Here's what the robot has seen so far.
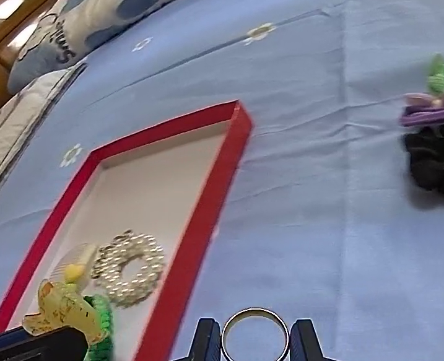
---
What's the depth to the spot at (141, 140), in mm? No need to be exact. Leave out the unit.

402

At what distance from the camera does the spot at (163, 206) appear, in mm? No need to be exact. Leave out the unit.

322

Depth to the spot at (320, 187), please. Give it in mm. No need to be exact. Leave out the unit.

241

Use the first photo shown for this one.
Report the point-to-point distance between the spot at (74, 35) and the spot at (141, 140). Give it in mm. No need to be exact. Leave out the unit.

716

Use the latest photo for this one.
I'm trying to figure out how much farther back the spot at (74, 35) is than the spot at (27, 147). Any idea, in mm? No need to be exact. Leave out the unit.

193

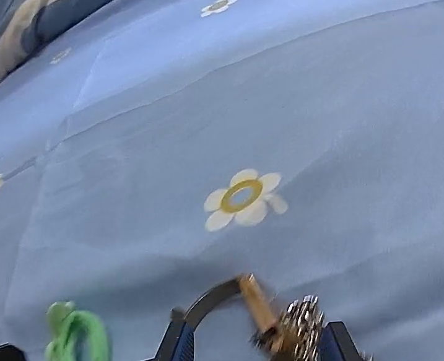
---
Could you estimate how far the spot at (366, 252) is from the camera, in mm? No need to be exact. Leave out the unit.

157

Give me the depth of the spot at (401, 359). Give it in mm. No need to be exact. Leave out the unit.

120

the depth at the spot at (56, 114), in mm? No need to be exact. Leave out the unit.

418

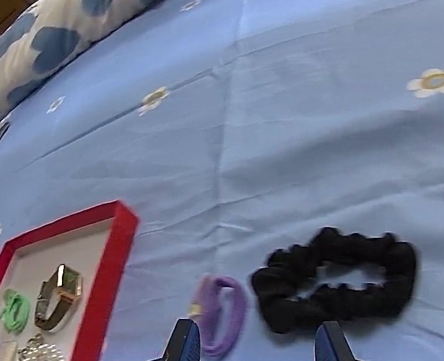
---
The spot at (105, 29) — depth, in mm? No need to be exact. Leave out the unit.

830

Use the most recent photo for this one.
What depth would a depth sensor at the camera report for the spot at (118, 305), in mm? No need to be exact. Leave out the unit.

277

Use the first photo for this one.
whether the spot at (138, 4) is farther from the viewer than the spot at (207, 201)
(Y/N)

Y

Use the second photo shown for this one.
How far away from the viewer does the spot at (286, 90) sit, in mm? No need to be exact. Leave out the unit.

257

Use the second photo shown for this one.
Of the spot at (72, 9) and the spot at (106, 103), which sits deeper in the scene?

spot at (72, 9)

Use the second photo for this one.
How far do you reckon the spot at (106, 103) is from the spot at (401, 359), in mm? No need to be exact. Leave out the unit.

342

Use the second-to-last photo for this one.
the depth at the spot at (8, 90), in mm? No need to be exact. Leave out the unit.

642

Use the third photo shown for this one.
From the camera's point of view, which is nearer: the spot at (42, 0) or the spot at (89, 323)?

spot at (89, 323)

